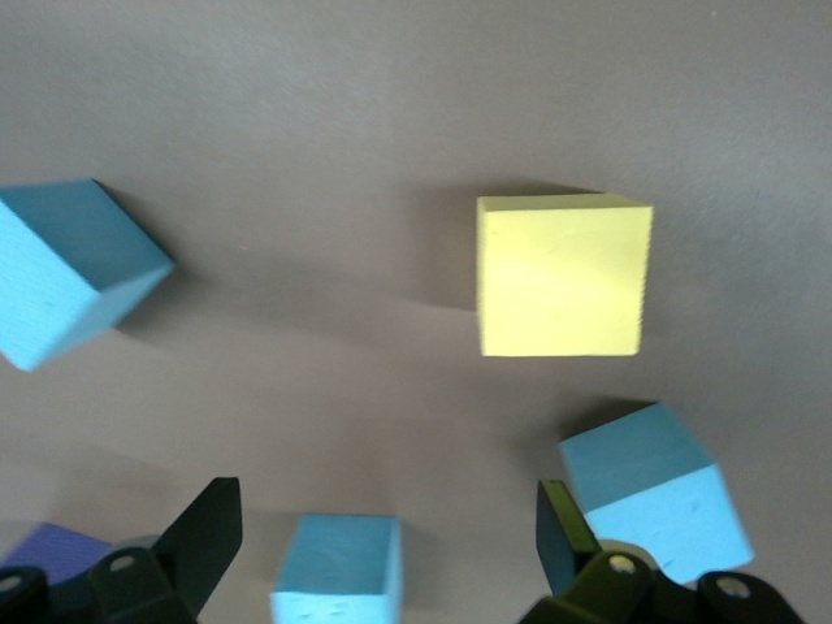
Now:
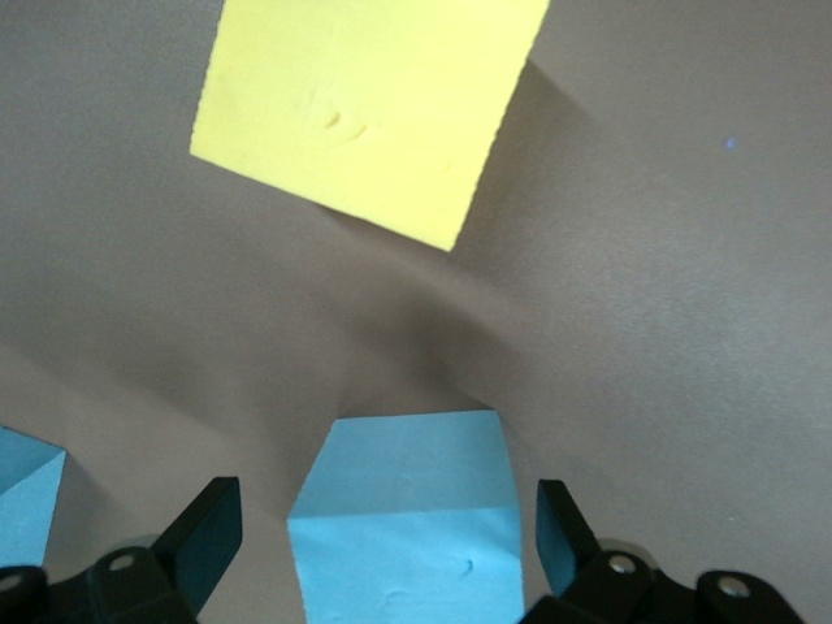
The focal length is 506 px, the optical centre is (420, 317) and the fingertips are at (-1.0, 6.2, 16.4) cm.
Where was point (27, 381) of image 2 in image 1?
[362, 484]
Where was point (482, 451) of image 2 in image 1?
[668, 432]
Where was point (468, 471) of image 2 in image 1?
[672, 449]
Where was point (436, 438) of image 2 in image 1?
[635, 435]
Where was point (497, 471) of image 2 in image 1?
[688, 444]
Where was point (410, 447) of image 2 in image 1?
[626, 446]
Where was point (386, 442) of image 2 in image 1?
[606, 447]
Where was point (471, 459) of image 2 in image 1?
[668, 440]
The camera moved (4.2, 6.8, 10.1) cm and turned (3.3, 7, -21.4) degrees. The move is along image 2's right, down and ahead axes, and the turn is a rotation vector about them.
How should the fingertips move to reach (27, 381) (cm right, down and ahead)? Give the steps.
Match in image 1: (362, 484)
Lens distortion: small
With the camera's turn undone = (362, 484) rotated by (-3.3, -7, 21.4) degrees = (232, 475)
Disparity in x = 232 - 27 = 205 px
Pixels from centre = 232 - 420 = -188 px
Depth = (focal length · move right - pixels from centre · move ahead) / disparity = (506 · 4.2 - (-188) · 10.1) / 205 = (2125.2 - (-1898.8)) / 205 = 4024 / 205 = 19.6 cm
Right of the camera ≈ -15.4 cm
Down from the camera ≈ 2.5 cm
Offset = (right, down, depth) - fingertips = (-15.4, 2.5, 19.6) - (-1.0, 6.2, 16.4) = (-14.4, -3.7, 3.2) cm
Is that point where the fingertips would close? no
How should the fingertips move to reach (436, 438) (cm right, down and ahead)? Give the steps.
Match in image 1: (635, 435)
Lens distortion: small
With the camera's turn undone = (635, 435) rotated by (-3.3, -7, 21.4) degrees = (509, 519)
Disparity in y = 519 - 438 = 81 px
Pixels from centre = 519 - 317 = 202 px
Depth = (focal length · move down - pixels from centre · move ahead) / disparity = (506 · 6.8 - 202 · 10.1) / 81 = (3440.8 - 2040.2) / 81 = 1400.6 / 81 = 17.3 cm
Right of the camera = (x - centre x) · depth / focal length = (436 - 420) · 17.3 / 506 = 0.5 cm
Down from the camera = (y - centre y) · depth / focal length = (438 - 317) · 17.3 / 506 = 4.1 cm
Offset = (right, down, depth) - fingertips = (0.5, 4.1, 17.3) - (-1.0, 6.2, 16.4) = (1.5, -2.1, 0.9) cm
Is that point where the fingertips would close? no
